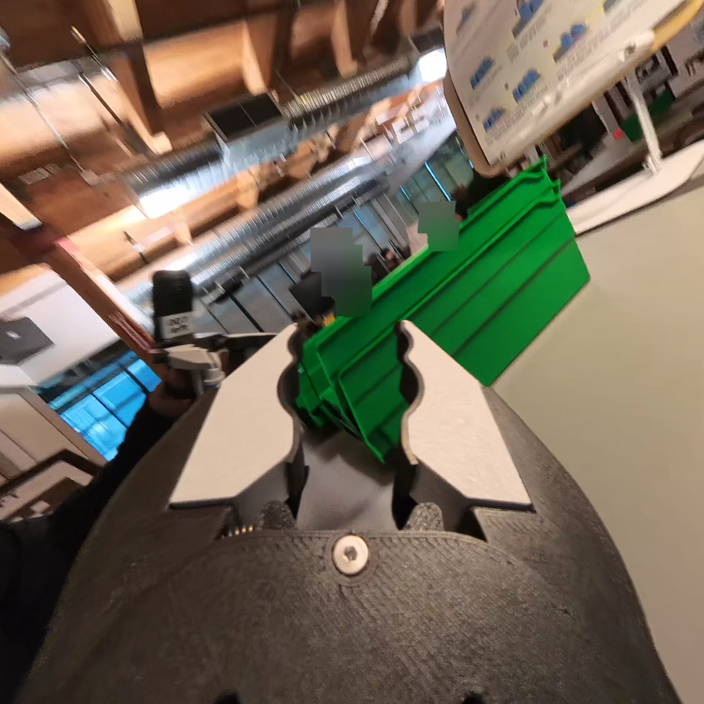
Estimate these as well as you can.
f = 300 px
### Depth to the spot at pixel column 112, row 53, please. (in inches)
Somewhere near 68.0 in.

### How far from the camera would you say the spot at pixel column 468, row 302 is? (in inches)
Approximately 9.8 in.

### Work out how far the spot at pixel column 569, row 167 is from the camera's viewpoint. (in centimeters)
Maybe 380.2 cm.

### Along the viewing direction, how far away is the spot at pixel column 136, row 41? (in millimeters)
Close to 1768 mm.

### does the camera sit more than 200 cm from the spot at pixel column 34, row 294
yes

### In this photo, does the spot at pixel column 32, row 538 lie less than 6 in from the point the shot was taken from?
no

